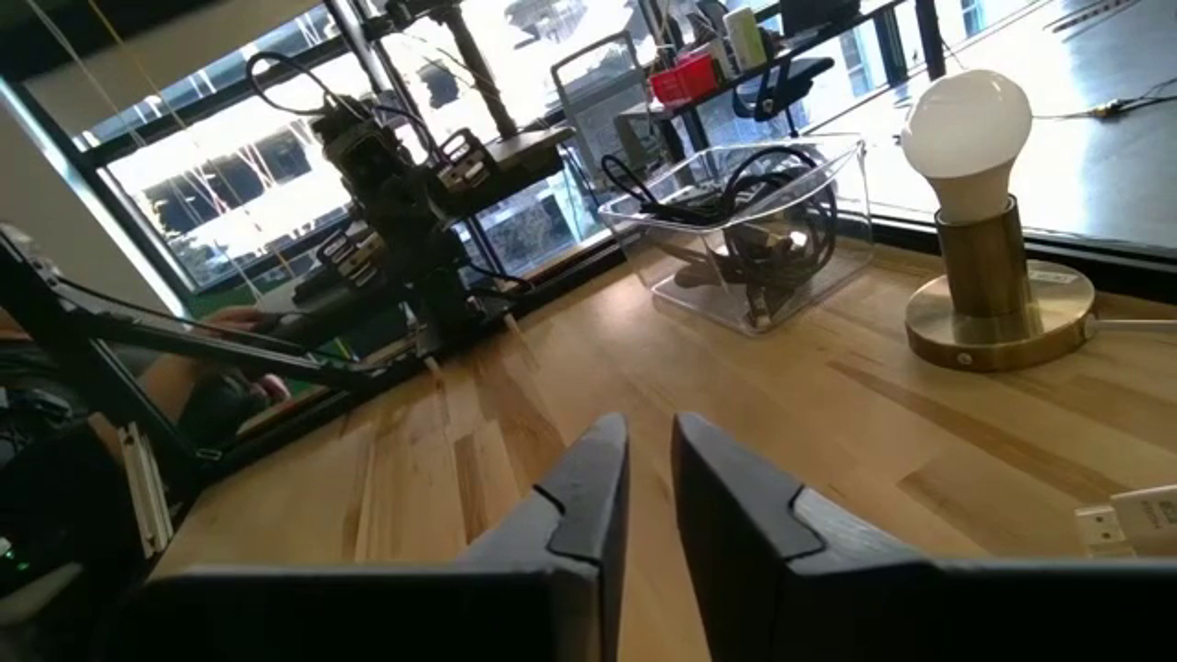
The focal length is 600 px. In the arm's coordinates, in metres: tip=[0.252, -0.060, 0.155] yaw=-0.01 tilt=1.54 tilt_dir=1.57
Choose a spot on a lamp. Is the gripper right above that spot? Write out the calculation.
Lamp: pixel (999, 313)
Spot straight below the gripper: below the image
Offset right in the image: about 0.173 m
Offset up in the image: about 0.223 m
Image right, in the arm's axes = (cos(yaw), sin(yaw)) = (cos(-0.01), sin(-0.01)) = (1.000, -0.010)
Image up, in the arm's axes = (-sin(yaw), cos(yaw)) = (0.010, 1.000)
Move = offset right * image right + offset up * image up = 0.173 * (1.000, -0.010) + 0.223 * (0.010, 1.000) = (0.175, 0.221) m
Target = tip + move = (0.252, -0.060) + (0.175, 0.221) = (0.427, 0.161) m
Distance to move = sqrt(0.175^2 + 0.221^2) = 0.282 m
Lined up (within 0.02 m)? 0.282 >= 0.02, so no
